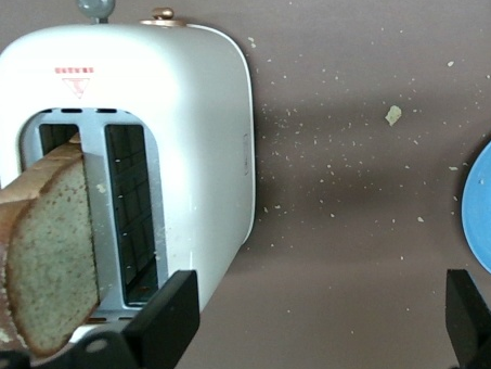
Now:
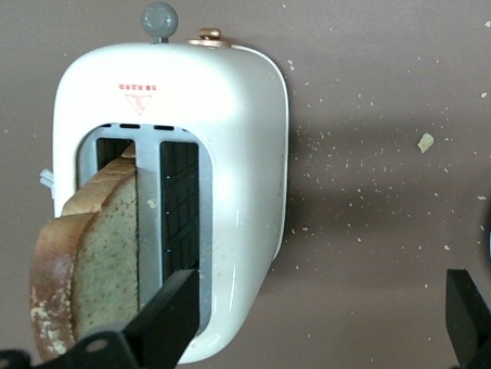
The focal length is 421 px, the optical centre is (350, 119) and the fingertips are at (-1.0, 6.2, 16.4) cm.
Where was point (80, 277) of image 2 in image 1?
[18, 265]
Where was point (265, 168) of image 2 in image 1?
[220, 149]
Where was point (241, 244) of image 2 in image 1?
[197, 225]
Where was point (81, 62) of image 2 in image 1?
[15, 46]
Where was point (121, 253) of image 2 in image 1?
[71, 238]
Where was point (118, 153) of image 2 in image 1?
[67, 139]
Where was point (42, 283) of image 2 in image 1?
out of view
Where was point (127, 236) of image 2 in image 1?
[77, 221]
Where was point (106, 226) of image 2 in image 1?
[48, 212]
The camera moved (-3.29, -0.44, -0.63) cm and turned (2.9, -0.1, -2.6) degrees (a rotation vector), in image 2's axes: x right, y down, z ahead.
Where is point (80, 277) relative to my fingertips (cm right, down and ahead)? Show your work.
Same point in image 1: (18, 265)
Lens distortion: small
With the camera's turn undone = (18, 265) rotated by (-2.9, 0.1, 2.6) degrees = (6, 273)
Shift in x = 6 - 80 = -74 px
Pixels from centre = 6 - 350 = -344 px
Depth = (focal length * move right - pixels from centre * move ahead) / shift = (421 * (-3.29) - (-344) * (-0.63)) / (-74) = (-1385.09 - 216.72) / (-74) = -1601.81 / (-74) = 21.6 cm
Right of the camera ~ -14.0 cm
Down from the camera ~ 8.2 cm
Offset = (right, down, depth) - fingertips = (-14.0, 8.2, 21.6) - (-1.0, 6.2, 16.4) = (-13.0, 2.0, 5.2) cm
Between the fingers? no
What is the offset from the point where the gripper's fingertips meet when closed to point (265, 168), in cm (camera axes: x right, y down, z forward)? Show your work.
Same point in image 1: (220, 149)
Lens distortion: small
With the camera's turn undone = (220, 149) rotated by (-2.9, 0.1, 2.6) degrees = (218, 165)
Shift in x = 218 - 265 = -47 px
Pixels from centre = 218 - 350 = -132 px
Depth = (focal length * move right - pixels from centre * move ahead) / shift = (421 * (-3.29) - (-132) * (-0.63)) / (-47) = (-1385.09 - 83.16) / (-47) = -1468.25 / (-47) = 31.2 cm
Right of the camera = (x - centre x) * depth / focal length = (265 - 350) * 31.2 / 421 = -6.3 cm
Down from the camera = (y - centre y) * depth / focal length = (168 - 119) * 31.2 / 421 = 3.6 cm
Offset = (right, down, depth) - fingertips = (-6.3, 3.6, 31.2) - (-1.0, 6.2, 16.4) = (-5.3, -2.6, 14.8) cm
Between the fingers? no
